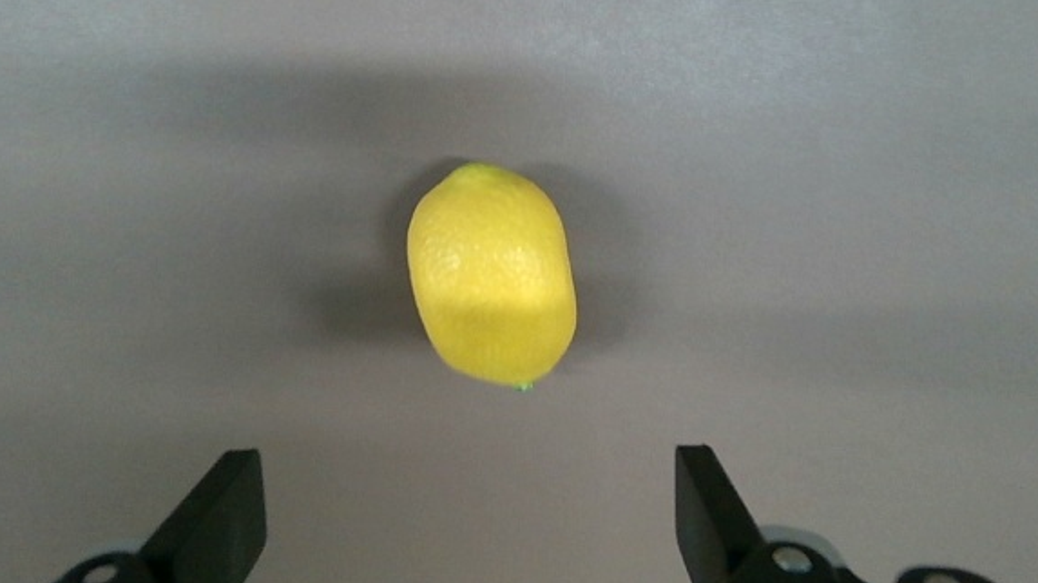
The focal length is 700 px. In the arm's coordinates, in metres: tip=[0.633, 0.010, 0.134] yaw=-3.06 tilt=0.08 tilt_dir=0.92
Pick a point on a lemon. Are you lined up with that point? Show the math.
Lemon: pixel (491, 274)
Where the gripper would land: (497, 328)
Offset right in the image ≈ -0.001 m
Offset up in the image ≈ 0.020 m
Image right, in the arm's axes = (cos(yaw), sin(yaw)) = (cos(-3.06), sin(-3.06)) = (-0.997, -0.082)
Image up, in the arm's axes = (-sin(yaw), cos(yaw)) = (0.082, -0.997)
Move = offset right · image right + offset up · image up = -0.001 · (-0.997, -0.082) + 0.020 · (0.082, -0.997) = (0.003, -0.020) m
New position = tip + move = (0.633, 0.010) + (0.003, -0.020) = (0.636, -0.010) m
Distance to move = √(0.003² + (-0.020)²) = 0.02022 m
Lined up (within 0.02 m)? 0.02022 ≥ 0.02, so no
